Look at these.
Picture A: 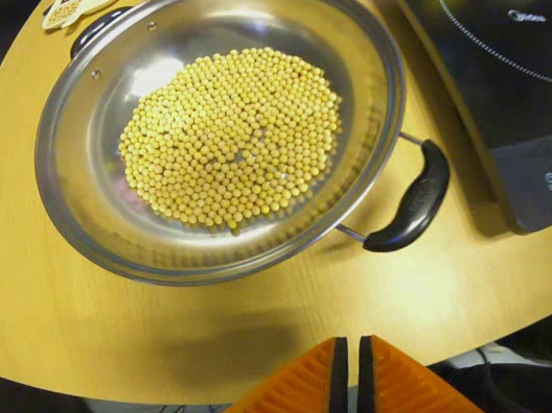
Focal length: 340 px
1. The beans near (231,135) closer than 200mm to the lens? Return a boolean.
False
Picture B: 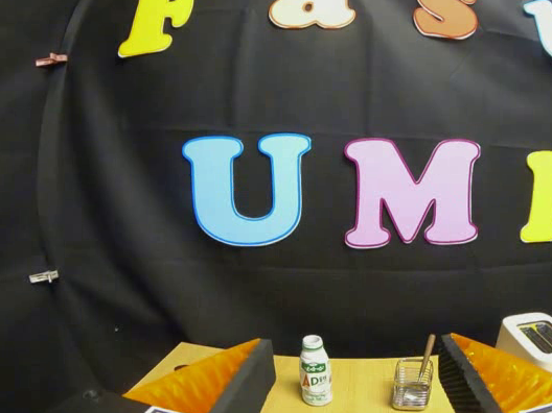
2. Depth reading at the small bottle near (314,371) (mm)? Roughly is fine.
Approximately 588mm.
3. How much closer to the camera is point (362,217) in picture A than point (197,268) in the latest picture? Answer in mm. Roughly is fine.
644mm.
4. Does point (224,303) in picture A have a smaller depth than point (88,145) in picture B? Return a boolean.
True
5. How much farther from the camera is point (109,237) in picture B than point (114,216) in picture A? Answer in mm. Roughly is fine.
662mm.
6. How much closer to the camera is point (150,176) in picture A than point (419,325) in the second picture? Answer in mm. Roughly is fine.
552mm.
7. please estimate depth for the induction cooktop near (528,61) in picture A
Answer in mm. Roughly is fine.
Approximately 208mm.
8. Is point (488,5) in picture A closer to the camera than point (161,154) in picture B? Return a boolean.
True
